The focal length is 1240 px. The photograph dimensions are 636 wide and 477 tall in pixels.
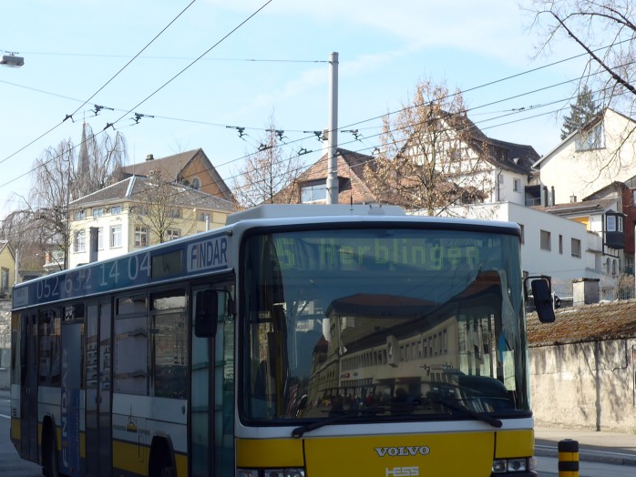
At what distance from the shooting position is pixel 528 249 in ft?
212

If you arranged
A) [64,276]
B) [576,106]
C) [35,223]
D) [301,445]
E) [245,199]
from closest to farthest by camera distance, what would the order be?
[301,445], [64,276], [576,106], [245,199], [35,223]

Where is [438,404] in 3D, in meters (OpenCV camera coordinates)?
(0.95, 1.31, 9.77)

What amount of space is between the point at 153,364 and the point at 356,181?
65957 millimetres

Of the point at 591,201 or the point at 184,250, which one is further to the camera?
the point at 591,201

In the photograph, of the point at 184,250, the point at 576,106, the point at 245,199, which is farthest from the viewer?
the point at 245,199

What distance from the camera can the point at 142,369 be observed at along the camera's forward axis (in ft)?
39.2

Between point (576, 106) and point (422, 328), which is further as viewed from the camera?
point (576, 106)

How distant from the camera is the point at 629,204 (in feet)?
259

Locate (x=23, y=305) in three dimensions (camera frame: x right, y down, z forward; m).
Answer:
(-4.13, 0.93, 17.21)

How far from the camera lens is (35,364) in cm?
1638

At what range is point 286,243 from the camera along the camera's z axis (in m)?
9.73

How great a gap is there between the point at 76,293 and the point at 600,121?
40.3 feet

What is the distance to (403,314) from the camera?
975cm

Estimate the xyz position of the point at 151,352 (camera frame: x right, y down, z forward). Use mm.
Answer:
(-1583, 1088, 11738)

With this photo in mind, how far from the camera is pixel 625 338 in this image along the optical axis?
99.5 feet

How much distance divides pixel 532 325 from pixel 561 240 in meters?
33.4

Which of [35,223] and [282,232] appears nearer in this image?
[282,232]

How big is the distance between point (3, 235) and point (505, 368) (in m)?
65.2

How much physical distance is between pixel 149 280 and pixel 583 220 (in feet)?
217

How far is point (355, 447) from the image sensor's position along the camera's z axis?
9.49 metres

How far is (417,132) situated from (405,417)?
35.3m

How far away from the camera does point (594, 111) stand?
23008mm
